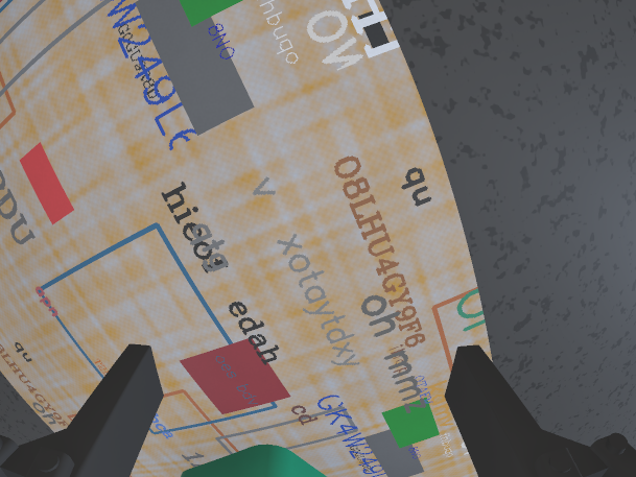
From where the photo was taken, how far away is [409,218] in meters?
0.113

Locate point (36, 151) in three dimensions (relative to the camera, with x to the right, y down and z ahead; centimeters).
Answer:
(-9.8, -3.1, 10.2)

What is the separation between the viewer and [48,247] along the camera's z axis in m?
0.115

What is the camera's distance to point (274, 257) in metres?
0.118

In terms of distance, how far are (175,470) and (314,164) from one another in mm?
176

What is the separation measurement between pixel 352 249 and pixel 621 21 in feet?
0.436

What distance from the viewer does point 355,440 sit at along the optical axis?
15.3cm

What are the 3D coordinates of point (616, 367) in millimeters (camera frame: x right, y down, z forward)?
(161, 68, 146)

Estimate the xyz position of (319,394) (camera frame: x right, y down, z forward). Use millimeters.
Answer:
(1, 62, 140)

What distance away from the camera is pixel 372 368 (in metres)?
0.136

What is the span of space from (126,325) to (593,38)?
20.1 centimetres

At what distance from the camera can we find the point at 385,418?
0.147m

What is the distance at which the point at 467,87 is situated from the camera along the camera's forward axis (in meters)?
0.099

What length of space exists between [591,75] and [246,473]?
0.208 metres

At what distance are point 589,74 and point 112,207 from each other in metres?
0.168

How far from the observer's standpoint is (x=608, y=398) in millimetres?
155

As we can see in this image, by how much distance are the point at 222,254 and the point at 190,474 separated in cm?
13.0

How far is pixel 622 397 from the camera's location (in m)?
0.157
